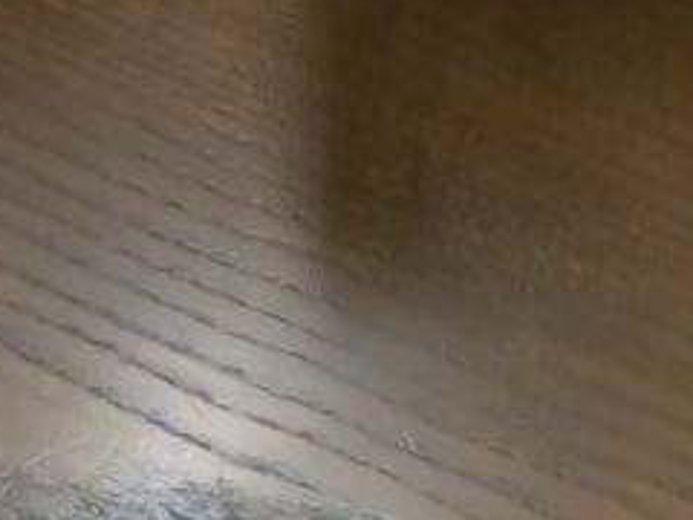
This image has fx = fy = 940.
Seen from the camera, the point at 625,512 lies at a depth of 203 millimetres.
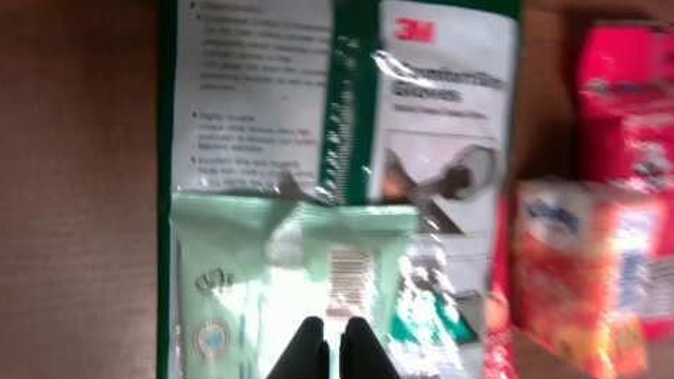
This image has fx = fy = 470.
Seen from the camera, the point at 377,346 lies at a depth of 80 millimetres.
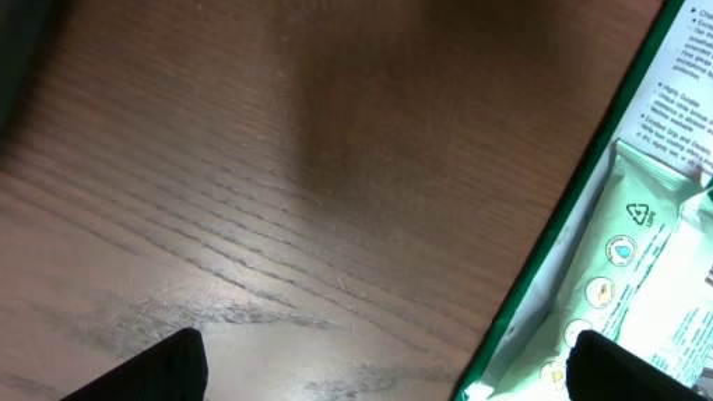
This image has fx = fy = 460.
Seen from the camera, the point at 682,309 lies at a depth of 179 millimetres.
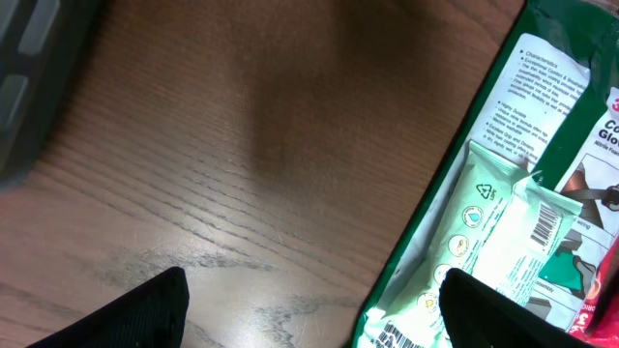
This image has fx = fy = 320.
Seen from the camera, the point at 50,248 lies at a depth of 188 millimetres.
